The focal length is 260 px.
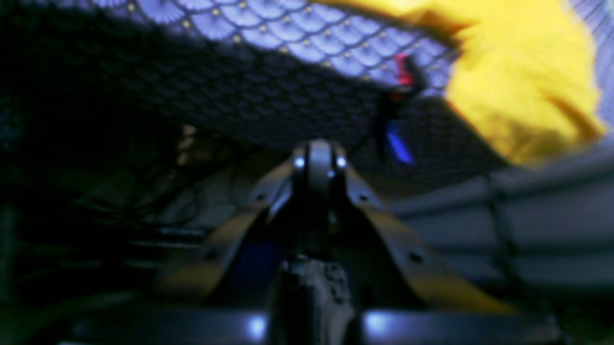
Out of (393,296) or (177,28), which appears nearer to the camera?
(393,296)

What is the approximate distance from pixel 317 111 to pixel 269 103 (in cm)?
5.2

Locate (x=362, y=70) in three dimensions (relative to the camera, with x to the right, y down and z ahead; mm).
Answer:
(48, -99, 245)

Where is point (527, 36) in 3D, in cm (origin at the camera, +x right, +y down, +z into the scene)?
(25.5, -16.4, 30.3)

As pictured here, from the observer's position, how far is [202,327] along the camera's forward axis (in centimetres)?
3.6

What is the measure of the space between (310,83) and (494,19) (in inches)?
9.36

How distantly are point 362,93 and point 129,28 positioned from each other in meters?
0.21

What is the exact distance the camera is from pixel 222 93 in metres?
0.27

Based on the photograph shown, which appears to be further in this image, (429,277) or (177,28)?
(177,28)

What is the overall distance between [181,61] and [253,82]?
0.07 m

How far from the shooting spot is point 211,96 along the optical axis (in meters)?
0.27

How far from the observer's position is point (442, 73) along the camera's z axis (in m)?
0.27

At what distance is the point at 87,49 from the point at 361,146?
0.29 metres

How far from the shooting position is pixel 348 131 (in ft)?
1.01

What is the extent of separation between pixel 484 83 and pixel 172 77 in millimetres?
304

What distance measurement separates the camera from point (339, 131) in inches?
12.19

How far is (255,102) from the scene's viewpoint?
279 mm

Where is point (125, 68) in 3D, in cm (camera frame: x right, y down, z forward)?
(-17.7, -10.2, 24.6)

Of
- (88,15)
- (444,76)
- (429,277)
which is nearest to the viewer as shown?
(429,277)

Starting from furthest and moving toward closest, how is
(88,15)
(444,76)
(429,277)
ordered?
(444,76), (88,15), (429,277)

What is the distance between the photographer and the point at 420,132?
294 mm

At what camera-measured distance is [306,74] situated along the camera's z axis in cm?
24.2

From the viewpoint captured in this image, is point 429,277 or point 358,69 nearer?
point 429,277
